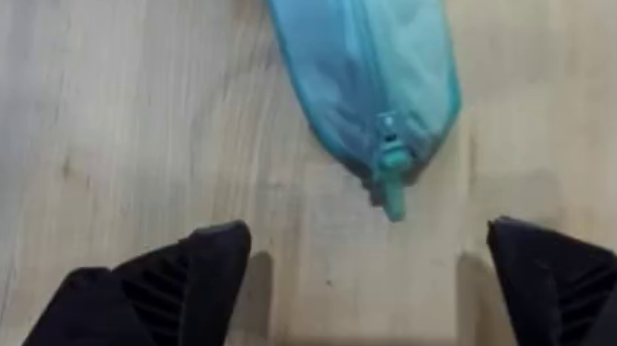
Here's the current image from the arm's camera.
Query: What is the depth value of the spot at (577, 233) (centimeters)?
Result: 26.9 centimeters
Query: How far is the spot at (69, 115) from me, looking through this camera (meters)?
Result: 0.289 meters
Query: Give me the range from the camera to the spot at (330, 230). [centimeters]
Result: 27.2 centimeters
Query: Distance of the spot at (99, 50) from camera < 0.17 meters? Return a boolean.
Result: false
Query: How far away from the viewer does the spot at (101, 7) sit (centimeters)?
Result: 30.2 centimeters
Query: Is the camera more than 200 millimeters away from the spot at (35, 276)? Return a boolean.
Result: true
